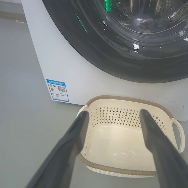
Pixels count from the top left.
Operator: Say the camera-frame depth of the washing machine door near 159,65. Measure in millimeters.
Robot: 298 millimeters.
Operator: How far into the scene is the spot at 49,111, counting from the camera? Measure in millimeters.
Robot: 548 millimeters.
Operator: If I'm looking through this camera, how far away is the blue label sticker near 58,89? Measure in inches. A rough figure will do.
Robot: 20 inches.
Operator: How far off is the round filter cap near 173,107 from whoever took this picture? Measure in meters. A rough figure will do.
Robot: 0.44 meters.
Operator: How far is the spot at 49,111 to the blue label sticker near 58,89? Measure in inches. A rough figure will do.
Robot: 4 inches.
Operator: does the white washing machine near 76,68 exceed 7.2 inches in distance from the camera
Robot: Yes.
